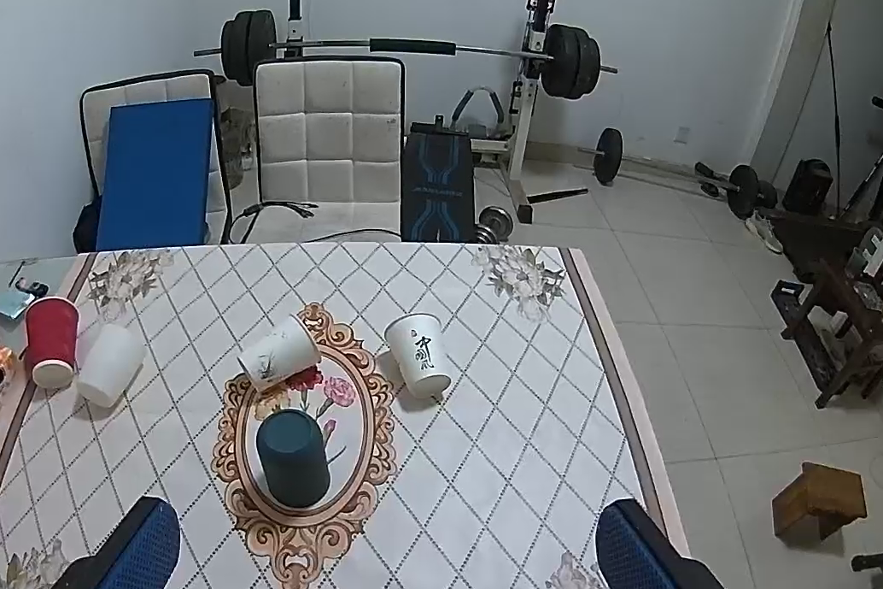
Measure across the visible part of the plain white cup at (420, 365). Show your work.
Actual span ≈ 10.3 cm
Opposite edges: (409, 315), (427, 397)
Span in pixels = √((427 - 409)² + (397 - 315)²) = 84 px
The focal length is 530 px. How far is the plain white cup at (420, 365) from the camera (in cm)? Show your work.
Depth = focal length × actual span / span in pixels = 530 × 10.3 / 84 = 65.0 cm
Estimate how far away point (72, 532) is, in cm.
50.7
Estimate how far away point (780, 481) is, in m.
1.347
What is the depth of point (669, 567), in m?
0.086
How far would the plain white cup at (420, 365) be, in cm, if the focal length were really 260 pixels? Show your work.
Depth = focal length × actual span / span in pixels = 260 × 10.3 / 84 = 31.9 cm
